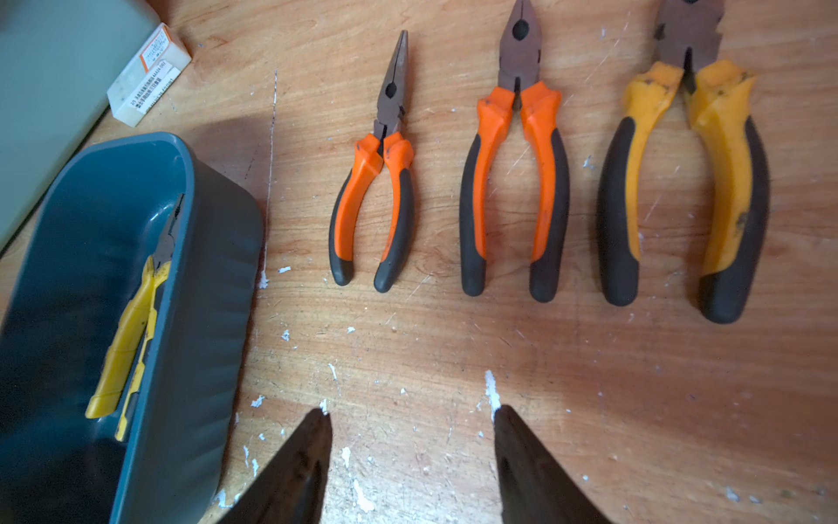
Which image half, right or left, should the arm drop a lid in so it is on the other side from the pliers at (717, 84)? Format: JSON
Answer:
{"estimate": "left"}
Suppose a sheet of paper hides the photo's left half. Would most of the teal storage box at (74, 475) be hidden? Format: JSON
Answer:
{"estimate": "yes"}
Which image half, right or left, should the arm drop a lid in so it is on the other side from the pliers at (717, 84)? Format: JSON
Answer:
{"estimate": "left"}
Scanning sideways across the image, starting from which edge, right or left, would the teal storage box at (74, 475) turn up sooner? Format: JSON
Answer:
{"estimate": "left"}
